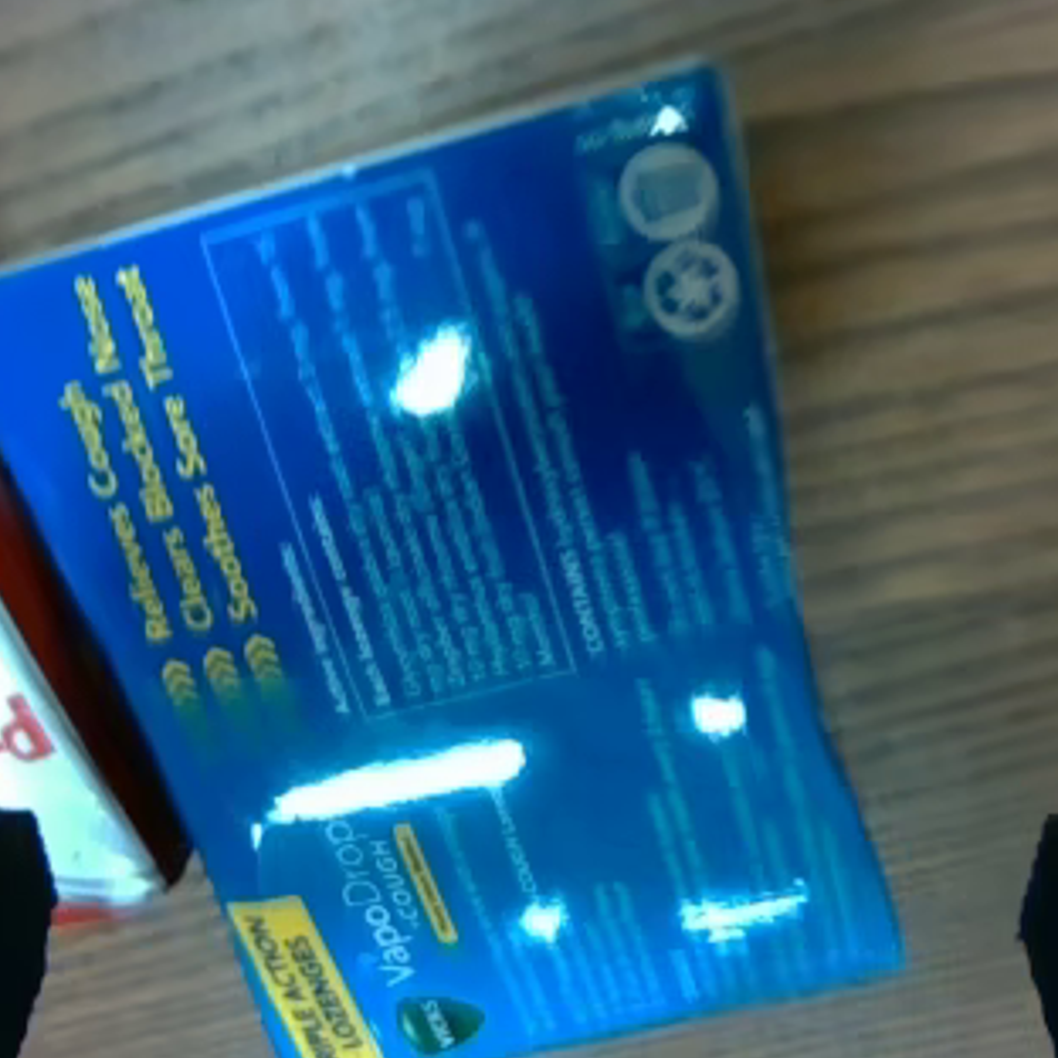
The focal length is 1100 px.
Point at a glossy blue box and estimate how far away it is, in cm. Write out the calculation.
Position in the image: (378, 395)
Endpoints: (131, 703), (784, 520)
Size in pixels = √((784 − 131)² + (703 − 520)²) = 678 px
Physical size ≈ 7.3 cm
Depth = focal length × physical size / size in pixels = 1100 × 7.3 / 678 = 11.8 cm
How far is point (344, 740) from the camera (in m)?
0.12
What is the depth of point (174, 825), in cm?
13.6
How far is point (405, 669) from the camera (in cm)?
11.8
